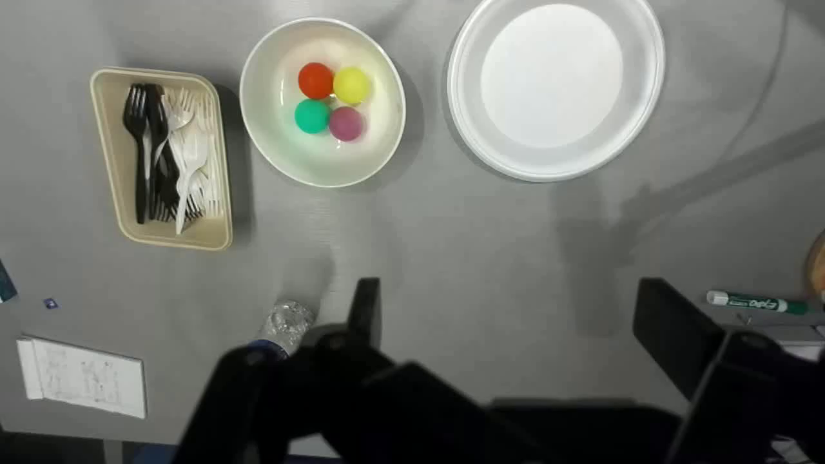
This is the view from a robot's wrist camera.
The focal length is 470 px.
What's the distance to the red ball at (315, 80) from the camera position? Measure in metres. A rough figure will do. about 0.52 m
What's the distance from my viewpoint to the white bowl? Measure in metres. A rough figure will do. about 0.55 m
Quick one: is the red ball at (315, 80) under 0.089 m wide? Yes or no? yes
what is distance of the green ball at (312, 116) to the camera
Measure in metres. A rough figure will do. about 0.53 m
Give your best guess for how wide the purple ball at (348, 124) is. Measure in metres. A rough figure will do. about 0.04 m
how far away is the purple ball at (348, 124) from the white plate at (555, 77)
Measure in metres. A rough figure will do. about 0.24 m
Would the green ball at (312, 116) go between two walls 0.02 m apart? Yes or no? no
